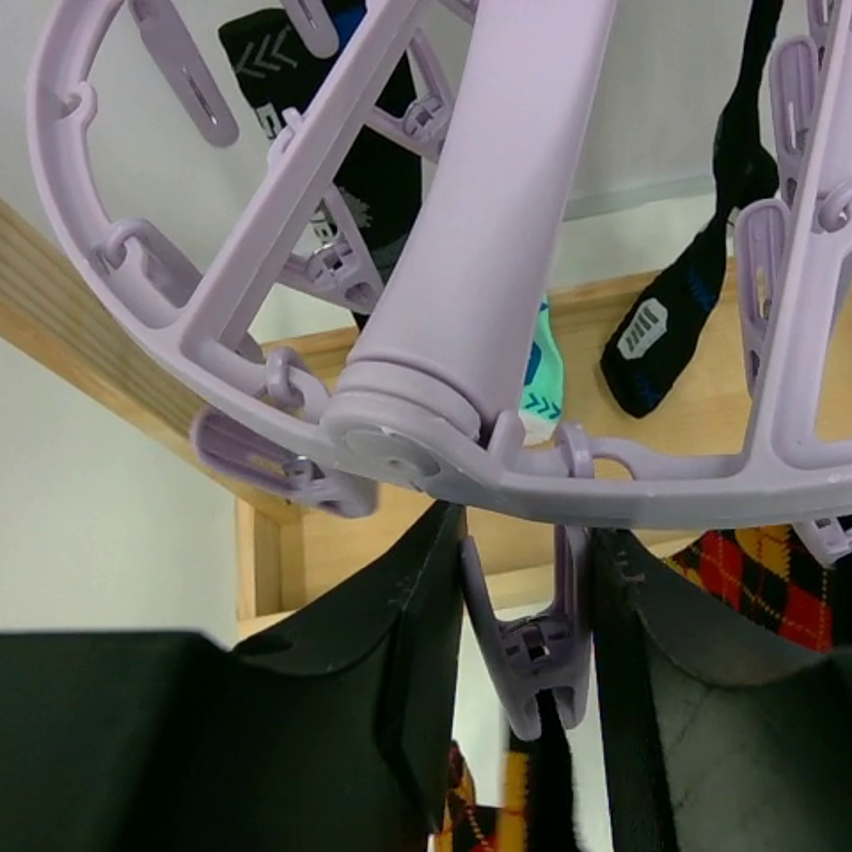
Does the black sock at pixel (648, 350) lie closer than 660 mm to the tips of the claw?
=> Yes
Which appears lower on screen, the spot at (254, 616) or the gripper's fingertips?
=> The spot at (254, 616)
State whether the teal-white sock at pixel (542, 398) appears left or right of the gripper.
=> Right
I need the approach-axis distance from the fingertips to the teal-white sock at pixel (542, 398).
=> 275 mm
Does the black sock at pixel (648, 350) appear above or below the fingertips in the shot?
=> Above
